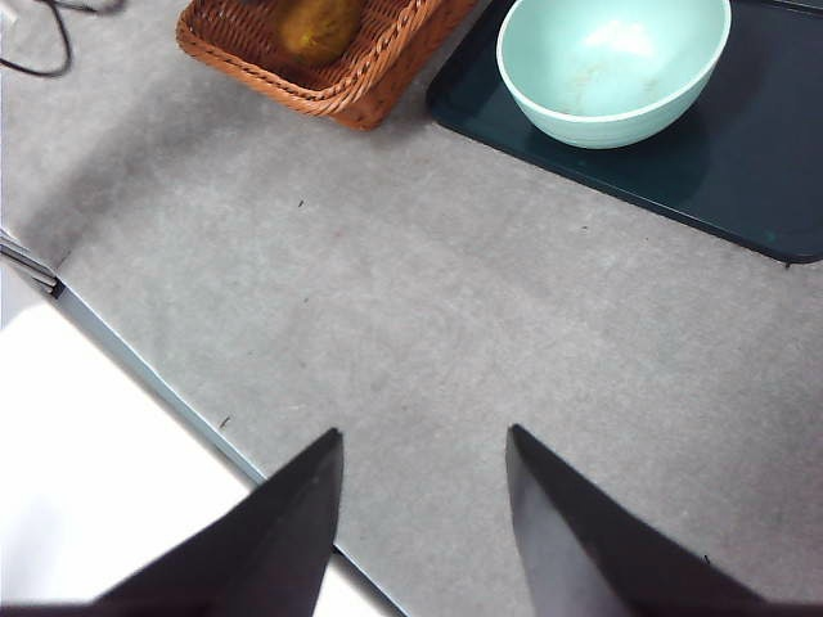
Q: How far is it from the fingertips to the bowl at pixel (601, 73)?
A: 321 millimetres
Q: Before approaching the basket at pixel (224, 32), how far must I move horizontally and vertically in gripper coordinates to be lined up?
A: left: 154 millimetres, up: 107 millimetres
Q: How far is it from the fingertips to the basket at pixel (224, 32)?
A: 439 millimetres
